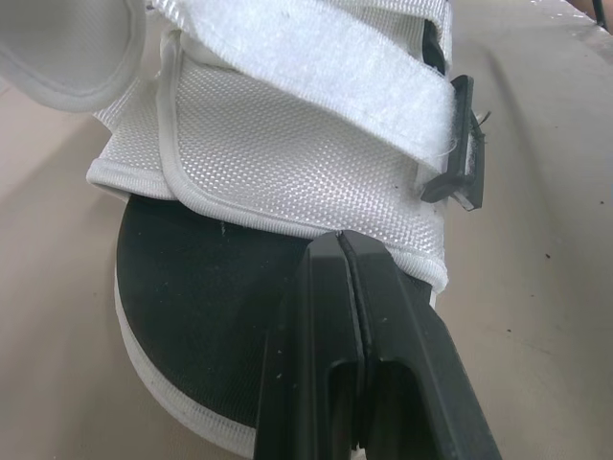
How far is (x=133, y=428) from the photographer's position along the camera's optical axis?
0.100 m

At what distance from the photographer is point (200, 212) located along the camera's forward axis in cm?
10.3

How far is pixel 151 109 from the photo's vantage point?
12.1cm

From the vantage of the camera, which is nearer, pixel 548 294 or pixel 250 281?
pixel 250 281

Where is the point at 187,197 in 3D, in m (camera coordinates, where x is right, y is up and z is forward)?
(-0.033, 0.009, 0.103)

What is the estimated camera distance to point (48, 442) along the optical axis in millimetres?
99

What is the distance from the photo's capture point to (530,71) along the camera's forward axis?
0.825 feet

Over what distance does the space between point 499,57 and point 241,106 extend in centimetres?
24.0

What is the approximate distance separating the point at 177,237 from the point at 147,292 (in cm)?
1.7

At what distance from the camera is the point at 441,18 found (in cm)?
10.1

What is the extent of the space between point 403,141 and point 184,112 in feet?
0.213

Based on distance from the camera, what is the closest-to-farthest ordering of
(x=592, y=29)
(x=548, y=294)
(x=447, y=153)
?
(x=447, y=153) < (x=548, y=294) < (x=592, y=29)

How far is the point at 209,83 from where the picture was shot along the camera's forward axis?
115mm

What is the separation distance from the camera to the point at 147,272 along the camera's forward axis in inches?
4.07

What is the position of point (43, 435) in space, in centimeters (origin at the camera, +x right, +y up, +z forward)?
(-7.2, -5.6, 10.0)

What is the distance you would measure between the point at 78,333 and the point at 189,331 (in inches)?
2.08

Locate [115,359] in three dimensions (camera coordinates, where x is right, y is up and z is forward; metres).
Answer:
(-0.059, -0.040, 0.113)

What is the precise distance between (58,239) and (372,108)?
0.130 meters

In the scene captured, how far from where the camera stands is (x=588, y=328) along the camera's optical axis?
0.381 ft

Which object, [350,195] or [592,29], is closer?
[350,195]

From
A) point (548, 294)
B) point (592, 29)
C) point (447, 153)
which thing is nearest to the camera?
point (447, 153)

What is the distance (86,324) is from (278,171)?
82mm

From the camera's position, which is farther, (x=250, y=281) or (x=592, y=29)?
(x=592, y=29)
